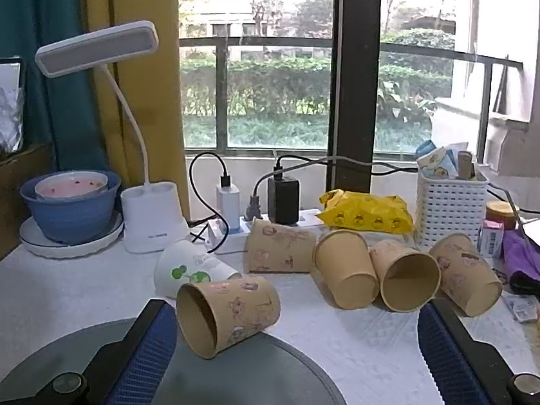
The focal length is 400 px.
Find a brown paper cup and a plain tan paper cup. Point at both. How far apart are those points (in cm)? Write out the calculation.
Brown paper cup: pixel (219, 314), depth ≈ 32.1 cm
Plain tan paper cup: pixel (344, 264), depth ≈ 43.4 cm
Gap across the image ≈ 12.0 cm
Depth gap = 43.4 − 32.1 = 11.3 cm
Distance = √(gap across the image² + depth gap²) = √(12.0² + 11.3²) = 16.5 cm
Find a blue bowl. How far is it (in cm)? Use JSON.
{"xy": [72, 221], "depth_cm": 49.9}
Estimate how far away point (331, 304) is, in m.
0.44
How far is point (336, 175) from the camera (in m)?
0.70
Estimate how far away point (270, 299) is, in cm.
37.5
